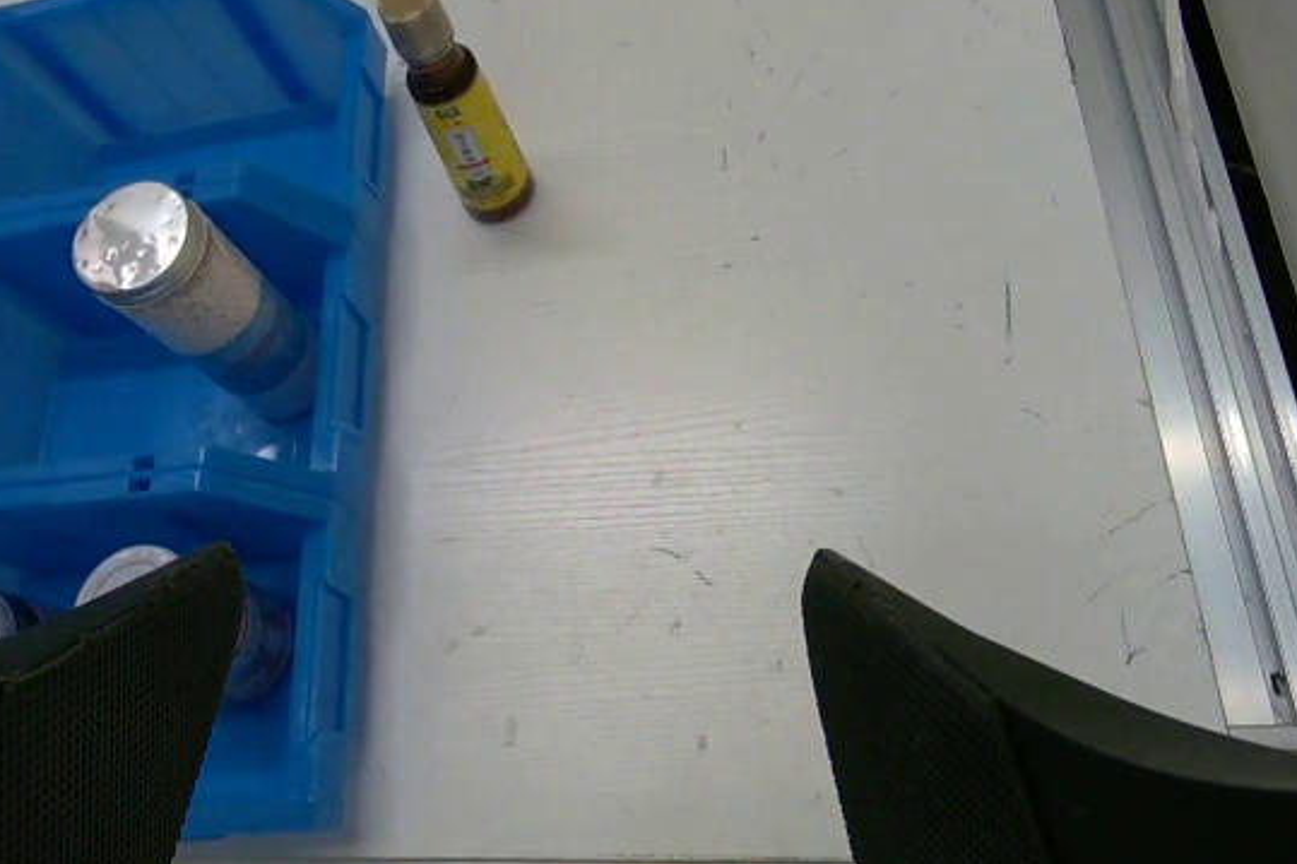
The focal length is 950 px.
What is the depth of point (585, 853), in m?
0.431
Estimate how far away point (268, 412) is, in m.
0.526
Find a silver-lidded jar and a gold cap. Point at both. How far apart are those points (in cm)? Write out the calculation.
Silver-lidded jar: at (150, 253), depth ~ 40.4 cm
Gold cap: at (417, 20), depth ~ 42.0 cm
Offset across the image ~ 15.6 cm
Depth offset = 42.0 - 40.4 = 1.6 cm
Distance = sqrt(offset across the image**2 + depth offset**2) = sqrt(15.6**2 + 1.6**2) = 15.7 cm
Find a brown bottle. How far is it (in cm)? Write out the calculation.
Pixel: (458, 109)
Opposite edges: (421, 114), (486, 82)
Apparent size = sqrt((486 - 421)**2 + (114 - 82)**2) = 72 px
Real size ~ 3.6 cm
Depth = focal length * real size / apparent size = 950 * 3.6 / 72 = 47.5 cm
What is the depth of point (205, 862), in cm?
46.8
